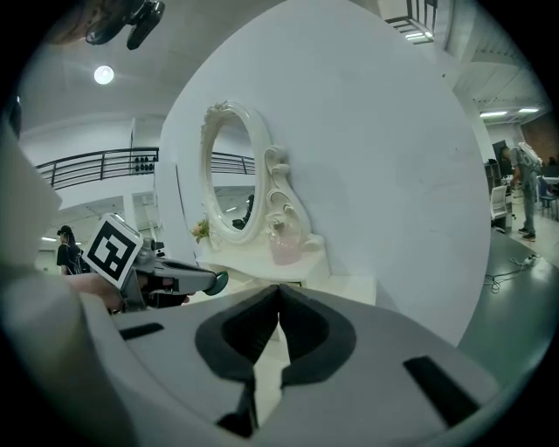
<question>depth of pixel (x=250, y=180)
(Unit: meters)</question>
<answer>About 0.535 m.</answer>
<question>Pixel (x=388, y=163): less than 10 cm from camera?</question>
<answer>No.</answer>
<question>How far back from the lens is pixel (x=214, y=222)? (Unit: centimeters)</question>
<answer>About 68.4 cm.</answer>
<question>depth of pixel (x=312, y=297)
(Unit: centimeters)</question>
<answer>About 8.3 cm.</answer>
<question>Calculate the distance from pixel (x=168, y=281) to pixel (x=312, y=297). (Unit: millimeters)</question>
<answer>About 188 mm.</answer>
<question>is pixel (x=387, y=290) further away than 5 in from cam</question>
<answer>Yes.</answer>
